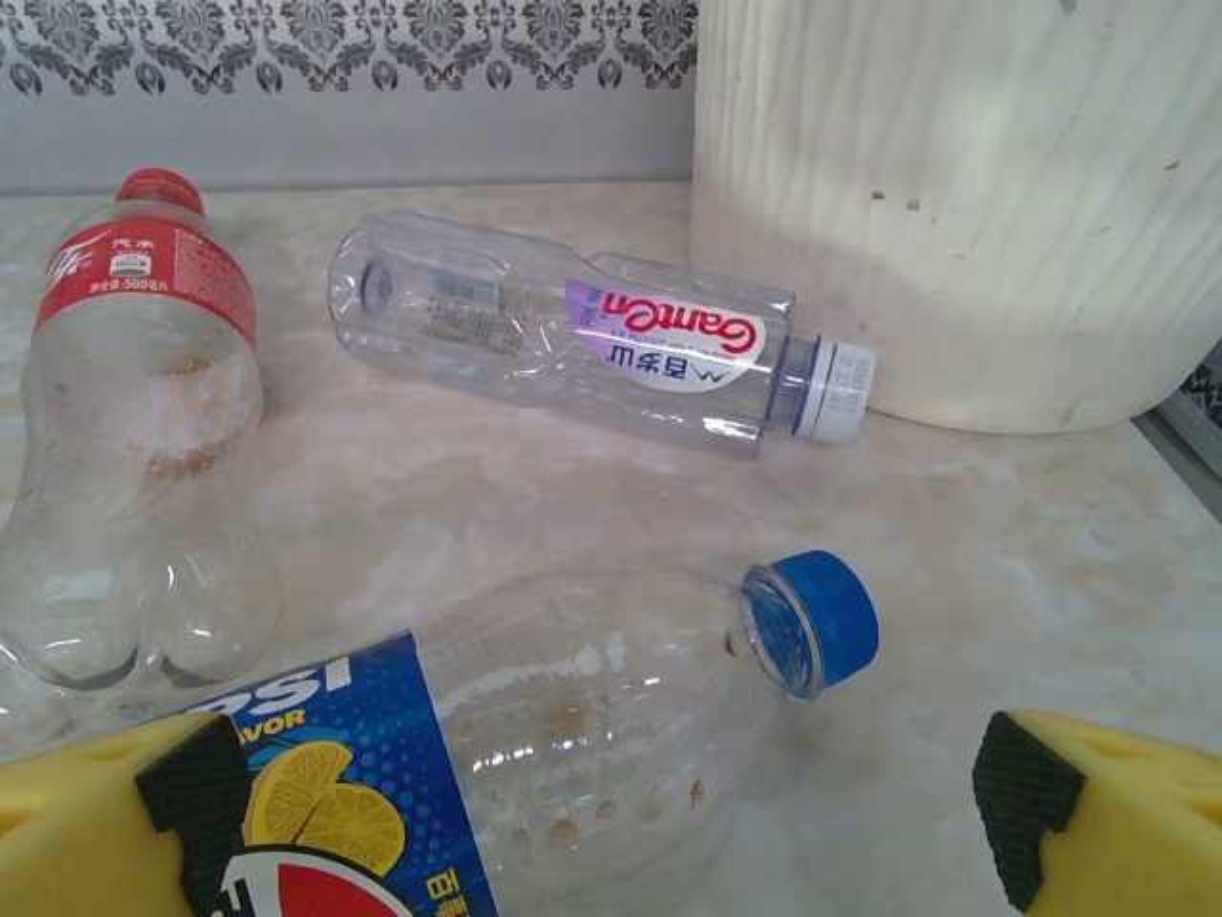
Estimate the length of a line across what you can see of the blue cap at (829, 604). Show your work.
Physical span ≈ 2.8 cm
Edges: (805, 552), (859, 668)
Apparent span = √((859 − 805)² + (668 − 552)²) = 128 px
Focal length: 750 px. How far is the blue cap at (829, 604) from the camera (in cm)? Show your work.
Depth = focal length × physical span ÷ apparent span = 750 × 2.8 ÷ 128 = 16.4 cm
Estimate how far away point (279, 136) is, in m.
0.409
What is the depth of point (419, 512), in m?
0.236
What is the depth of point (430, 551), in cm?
22.6
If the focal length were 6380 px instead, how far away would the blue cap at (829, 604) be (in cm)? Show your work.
Depth = focal length × physical span ÷ apparent span = 6380 × 2.8 ÷ 128 = 139.6 cm
